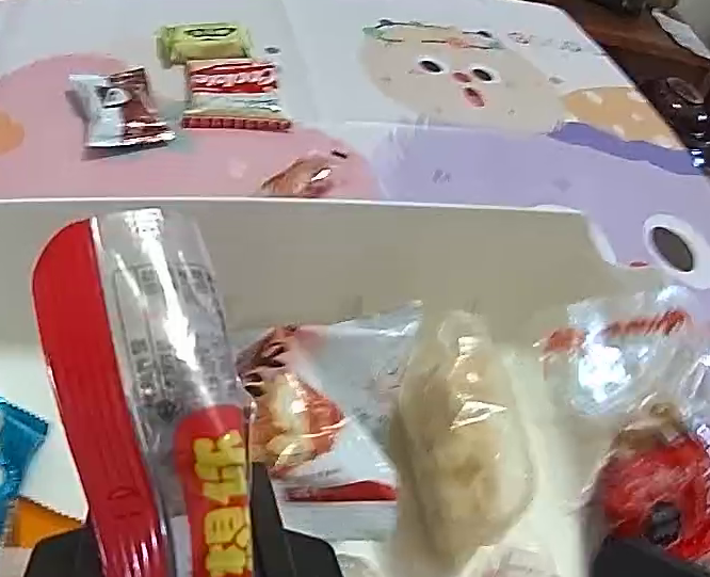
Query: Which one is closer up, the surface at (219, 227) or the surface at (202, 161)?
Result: The surface at (219, 227).
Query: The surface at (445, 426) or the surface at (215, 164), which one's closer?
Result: The surface at (445, 426).
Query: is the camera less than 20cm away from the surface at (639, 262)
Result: Nope.
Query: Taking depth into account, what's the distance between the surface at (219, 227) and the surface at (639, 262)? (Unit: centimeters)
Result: About 29.0cm.
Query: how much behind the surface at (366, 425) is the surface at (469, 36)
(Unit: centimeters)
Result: About 33.0cm.
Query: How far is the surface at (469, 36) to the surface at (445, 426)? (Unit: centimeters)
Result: About 42.8cm.
